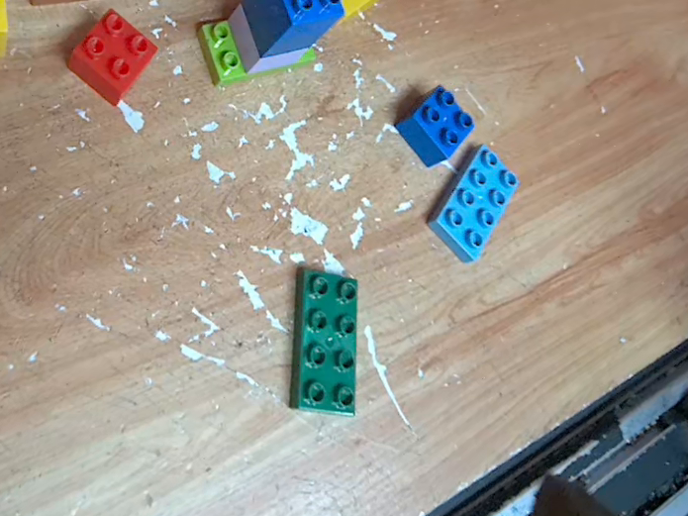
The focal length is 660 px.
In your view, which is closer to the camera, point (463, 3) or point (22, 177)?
point (22, 177)

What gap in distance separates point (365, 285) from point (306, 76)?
0.12 meters

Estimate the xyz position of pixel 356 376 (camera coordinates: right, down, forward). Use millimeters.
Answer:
(3, 55, 371)

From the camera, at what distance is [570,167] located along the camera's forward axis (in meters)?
0.48

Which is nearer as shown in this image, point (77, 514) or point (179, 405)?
point (77, 514)

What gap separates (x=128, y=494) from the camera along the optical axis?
0.989ft

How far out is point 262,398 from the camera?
34.2cm

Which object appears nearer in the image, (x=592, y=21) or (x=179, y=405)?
(x=179, y=405)

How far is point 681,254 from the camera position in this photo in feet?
1.69

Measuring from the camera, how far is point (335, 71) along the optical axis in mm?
394

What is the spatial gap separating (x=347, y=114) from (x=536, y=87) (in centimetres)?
15.2

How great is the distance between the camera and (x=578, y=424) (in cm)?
44.6

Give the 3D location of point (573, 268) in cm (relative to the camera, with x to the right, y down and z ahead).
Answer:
(13.6, 0.1, 46.3)

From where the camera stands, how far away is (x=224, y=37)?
346 millimetres

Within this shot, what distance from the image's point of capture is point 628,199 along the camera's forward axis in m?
0.50

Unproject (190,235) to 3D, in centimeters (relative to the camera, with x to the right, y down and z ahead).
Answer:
(-7.8, -1.1, 33.2)

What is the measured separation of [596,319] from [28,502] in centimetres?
34.4

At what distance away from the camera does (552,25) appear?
498 mm

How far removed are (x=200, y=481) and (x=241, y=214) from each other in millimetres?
121

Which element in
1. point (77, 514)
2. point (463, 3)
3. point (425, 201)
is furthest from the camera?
point (463, 3)

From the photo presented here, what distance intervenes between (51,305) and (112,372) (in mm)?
40

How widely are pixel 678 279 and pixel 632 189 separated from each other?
0.201 ft

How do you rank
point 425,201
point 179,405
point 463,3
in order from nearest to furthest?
point 179,405
point 425,201
point 463,3
